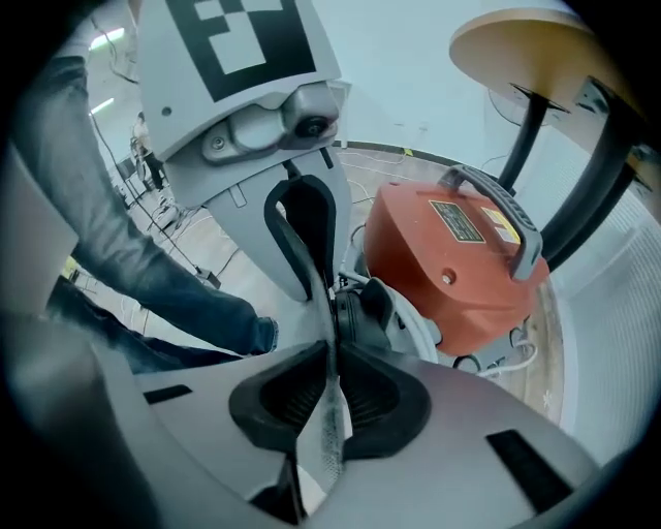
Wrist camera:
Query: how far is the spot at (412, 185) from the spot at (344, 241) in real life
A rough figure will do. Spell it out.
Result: four inches
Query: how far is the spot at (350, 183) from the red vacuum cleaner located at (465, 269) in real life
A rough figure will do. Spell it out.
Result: forty-five inches
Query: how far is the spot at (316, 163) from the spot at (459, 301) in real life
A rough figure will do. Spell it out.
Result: five inches
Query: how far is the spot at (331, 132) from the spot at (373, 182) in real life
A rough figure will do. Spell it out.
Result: forty-five inches
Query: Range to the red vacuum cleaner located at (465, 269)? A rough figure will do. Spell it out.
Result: four inches
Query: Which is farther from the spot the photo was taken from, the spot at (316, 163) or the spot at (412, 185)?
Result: the spot at (412, 185)
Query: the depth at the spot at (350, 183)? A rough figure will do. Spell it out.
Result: forty-two inches
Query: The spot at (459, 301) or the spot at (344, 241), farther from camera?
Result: the spot at (344, 241)
